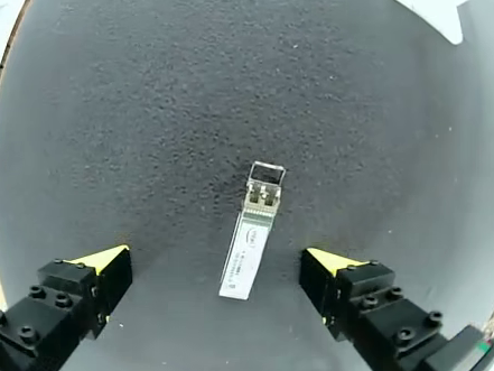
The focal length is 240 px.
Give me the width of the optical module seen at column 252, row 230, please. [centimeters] About 1.5 cm.
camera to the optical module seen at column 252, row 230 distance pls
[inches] About 3.8 in.
